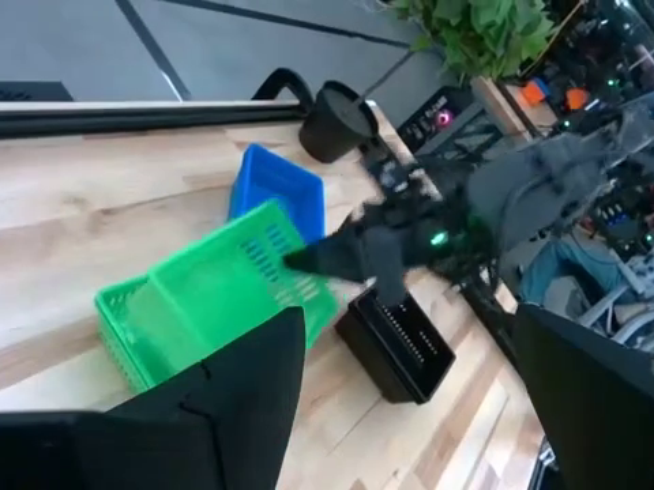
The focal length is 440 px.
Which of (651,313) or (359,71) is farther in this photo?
(359,71)

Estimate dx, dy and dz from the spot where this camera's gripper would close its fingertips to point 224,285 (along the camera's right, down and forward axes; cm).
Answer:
(-11.1, 1.6, 29.6)

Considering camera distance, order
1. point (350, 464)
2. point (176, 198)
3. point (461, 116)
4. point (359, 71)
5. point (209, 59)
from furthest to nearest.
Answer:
point (359, 71) > point (209, 59) > point (461, 116) > point (176, 198) > point (350, 464)

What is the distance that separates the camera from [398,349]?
0.61 metres

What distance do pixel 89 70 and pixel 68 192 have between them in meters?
1.59

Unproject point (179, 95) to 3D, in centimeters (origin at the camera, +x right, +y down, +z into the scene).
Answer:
(-64.9, -66.1, 202.7)

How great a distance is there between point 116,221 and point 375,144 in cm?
58.3

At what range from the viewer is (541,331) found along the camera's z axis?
8.6 centimetres

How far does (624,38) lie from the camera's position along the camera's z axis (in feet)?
11.80

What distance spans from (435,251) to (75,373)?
1.051 feet

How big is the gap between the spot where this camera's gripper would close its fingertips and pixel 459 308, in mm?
766

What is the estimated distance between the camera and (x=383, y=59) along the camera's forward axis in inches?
155.05

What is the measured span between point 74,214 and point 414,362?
0.45 metres

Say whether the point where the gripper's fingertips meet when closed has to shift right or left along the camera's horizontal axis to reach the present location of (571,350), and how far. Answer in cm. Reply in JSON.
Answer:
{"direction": "right", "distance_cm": 2.4}

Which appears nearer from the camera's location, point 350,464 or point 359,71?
point 350,464

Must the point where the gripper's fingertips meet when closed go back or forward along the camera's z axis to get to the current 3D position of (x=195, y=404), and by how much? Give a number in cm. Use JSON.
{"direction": "back", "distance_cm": 4.6}

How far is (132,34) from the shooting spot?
2052 millimetres

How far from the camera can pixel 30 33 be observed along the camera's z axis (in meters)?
1.71

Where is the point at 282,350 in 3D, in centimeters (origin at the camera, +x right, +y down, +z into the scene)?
(-0.8, 2.0, 8.6)

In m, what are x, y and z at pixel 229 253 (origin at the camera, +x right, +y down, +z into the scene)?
(-0.085, 0.008, 0.403)

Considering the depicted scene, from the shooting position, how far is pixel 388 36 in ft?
14.29

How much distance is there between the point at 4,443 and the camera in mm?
38

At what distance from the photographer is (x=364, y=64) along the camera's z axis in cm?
359.2

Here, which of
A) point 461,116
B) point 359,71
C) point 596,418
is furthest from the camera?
point 359,71

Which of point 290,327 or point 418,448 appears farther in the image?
point 418,448

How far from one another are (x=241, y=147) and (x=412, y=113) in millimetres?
2738

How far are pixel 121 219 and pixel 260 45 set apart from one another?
2.52 m
